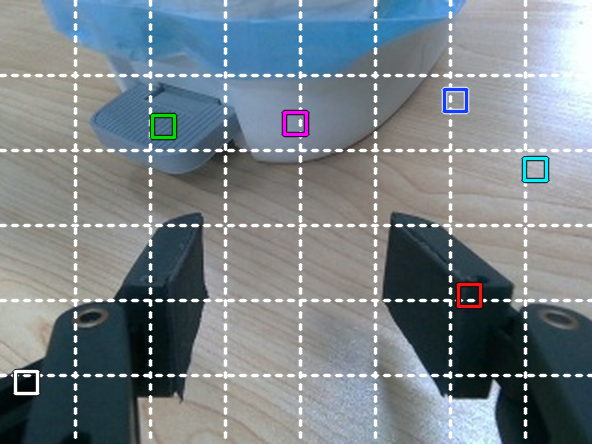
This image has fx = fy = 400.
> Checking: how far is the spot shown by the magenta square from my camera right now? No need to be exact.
6 inches
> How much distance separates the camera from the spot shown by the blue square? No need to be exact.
8 inches
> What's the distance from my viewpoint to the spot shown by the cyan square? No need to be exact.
6 inches
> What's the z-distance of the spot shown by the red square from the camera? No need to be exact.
3 inches
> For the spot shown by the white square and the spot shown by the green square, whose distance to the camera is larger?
the spot shown by the green square
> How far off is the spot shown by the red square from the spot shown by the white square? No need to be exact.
3 inches
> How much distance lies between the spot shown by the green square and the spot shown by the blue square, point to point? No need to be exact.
5 inches
